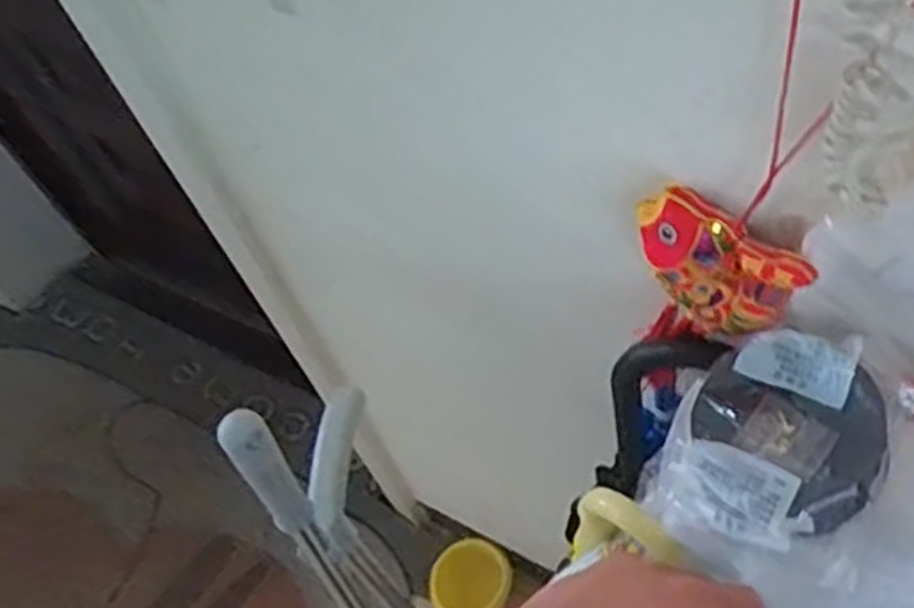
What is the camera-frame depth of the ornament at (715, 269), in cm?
48.6
